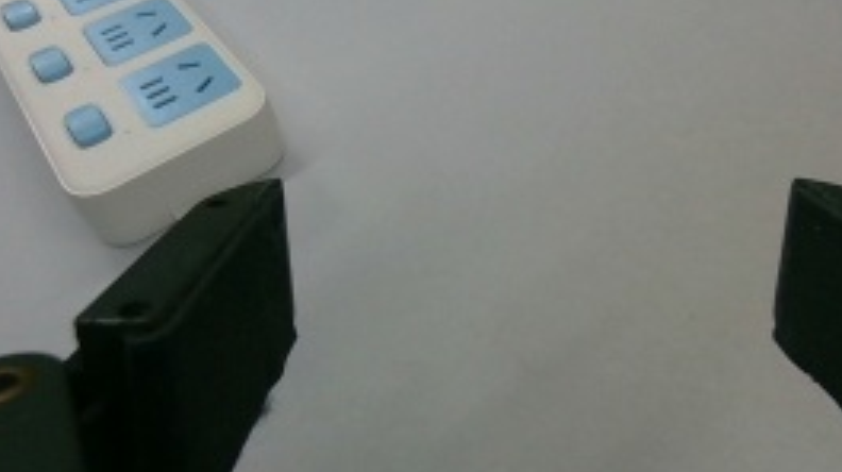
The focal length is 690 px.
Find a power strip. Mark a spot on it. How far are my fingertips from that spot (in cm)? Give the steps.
Where the fingertips would meet: at (544, 212), depth ≈ 11.2 cm
Power strip: at (141, 100), depth ≈ 23.9 cm
Ahead = object depth − fingertip depth = 23.9 − 11.2 = 12.7 cm
Right of the fingertips ≈ -12.7 cm
Down from the fingertips ≈ -3.1 cm
Distance = √(ahead² + right² + down²) = √(12.7² + (-12.7)² + (-3.1)²) = 18.2 cm
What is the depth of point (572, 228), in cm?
23.4
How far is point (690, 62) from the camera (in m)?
0.29
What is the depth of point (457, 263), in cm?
22.6
